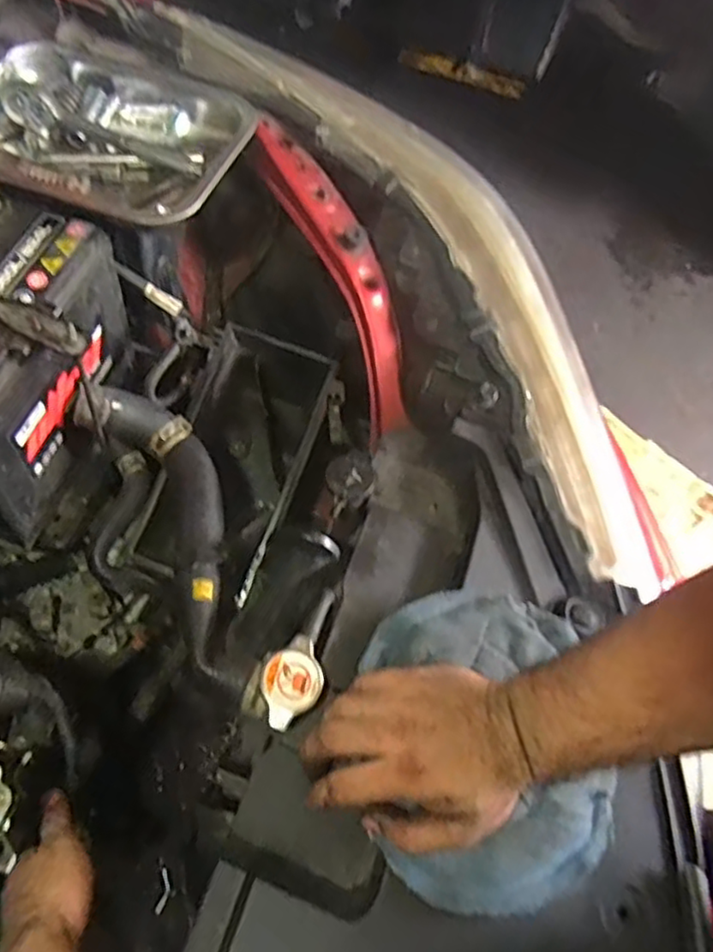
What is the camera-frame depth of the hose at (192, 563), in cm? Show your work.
Edges: (92, 391), (242, 701)
Physical size parallel to the image plane ≈ 29.4 cm
Apparent size = √((242 − 92)² + (701 − 391)²) = 344 px
Focal length ≈ 650 px
Depth = focal length × physical size / apparent size = 650 × 29.4 / 344 = 55.6 cm
